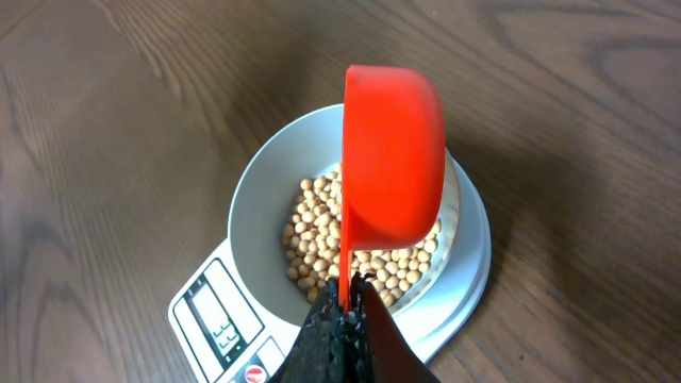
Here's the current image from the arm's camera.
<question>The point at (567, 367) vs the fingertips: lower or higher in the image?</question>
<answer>lower</answer>
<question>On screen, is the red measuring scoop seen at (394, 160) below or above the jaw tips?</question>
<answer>above</answer>
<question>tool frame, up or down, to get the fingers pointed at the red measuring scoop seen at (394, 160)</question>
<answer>up</answer>
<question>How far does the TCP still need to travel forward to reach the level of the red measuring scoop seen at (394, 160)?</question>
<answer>0.7 in</answer>
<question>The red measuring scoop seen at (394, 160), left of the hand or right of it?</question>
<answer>right</answer>
